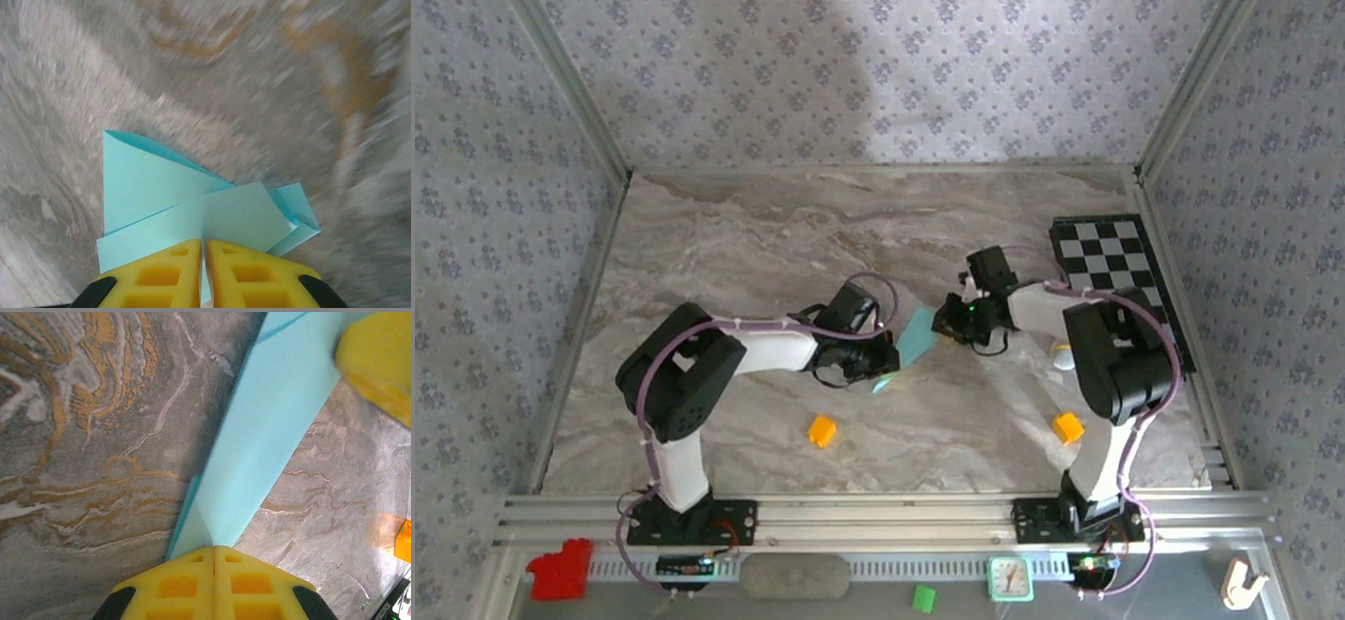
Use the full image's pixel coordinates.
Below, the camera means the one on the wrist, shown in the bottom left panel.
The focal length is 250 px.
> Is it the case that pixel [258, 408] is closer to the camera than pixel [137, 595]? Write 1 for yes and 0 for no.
0
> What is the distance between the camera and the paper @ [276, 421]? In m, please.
Roughly 0.09 m.
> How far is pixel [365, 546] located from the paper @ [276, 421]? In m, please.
Roughly 0.19 m.
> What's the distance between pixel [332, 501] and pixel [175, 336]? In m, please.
Roughly 0.13 m.
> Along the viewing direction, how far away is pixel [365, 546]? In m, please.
Roughly 0.22 m.
